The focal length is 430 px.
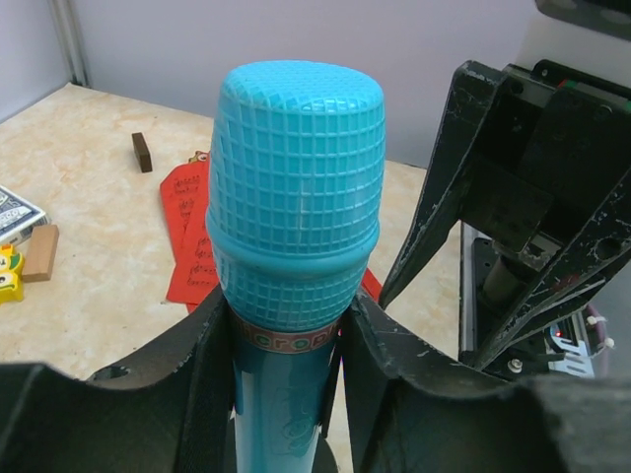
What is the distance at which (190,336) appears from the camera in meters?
0.092

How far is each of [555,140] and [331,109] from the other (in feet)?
0.486

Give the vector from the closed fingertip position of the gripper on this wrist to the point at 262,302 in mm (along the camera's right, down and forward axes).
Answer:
(-4, -3, -45)

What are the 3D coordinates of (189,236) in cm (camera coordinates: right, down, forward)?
(-15.0, 0.1, 49.7)

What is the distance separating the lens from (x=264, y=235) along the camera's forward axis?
0.092 meters

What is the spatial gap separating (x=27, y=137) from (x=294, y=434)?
0.673 meters

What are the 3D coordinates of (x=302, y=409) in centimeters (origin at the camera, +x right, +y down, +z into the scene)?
(-0.4, 5.3, 13.1)

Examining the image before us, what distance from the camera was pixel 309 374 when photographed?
0.123 m

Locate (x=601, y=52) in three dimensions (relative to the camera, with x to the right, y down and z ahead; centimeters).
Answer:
(11.2, -7.2, 17.2)

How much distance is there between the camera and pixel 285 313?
0.106 m

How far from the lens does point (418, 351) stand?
0.088 meters

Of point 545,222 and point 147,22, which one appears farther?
point 147,22

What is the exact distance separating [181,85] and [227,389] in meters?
0.756

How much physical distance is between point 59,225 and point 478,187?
1.544ft

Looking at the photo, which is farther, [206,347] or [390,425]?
[206,347]

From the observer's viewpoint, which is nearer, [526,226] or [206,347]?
[206,347]

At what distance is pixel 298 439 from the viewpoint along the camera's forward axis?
138mm

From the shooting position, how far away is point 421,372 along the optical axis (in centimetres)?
7.4

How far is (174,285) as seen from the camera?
0.449 meters

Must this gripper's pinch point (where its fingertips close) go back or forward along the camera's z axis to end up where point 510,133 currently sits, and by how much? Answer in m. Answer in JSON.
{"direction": "forward", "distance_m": 0.059}

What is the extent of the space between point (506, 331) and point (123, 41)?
792mm

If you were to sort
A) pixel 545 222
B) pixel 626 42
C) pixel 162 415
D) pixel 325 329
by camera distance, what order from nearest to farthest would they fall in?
pixel 162 415 → pixel 325 329 → pixel 626 42 → pixel 545 222

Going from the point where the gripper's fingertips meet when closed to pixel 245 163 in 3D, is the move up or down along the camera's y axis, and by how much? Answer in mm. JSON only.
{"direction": "up", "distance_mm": 35}

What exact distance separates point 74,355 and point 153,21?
1.882 ft

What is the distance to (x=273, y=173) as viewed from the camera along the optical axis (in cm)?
8.6

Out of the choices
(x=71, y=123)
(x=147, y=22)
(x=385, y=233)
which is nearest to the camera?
(x=385, y=233)

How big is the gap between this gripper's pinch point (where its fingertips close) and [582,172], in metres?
0.138
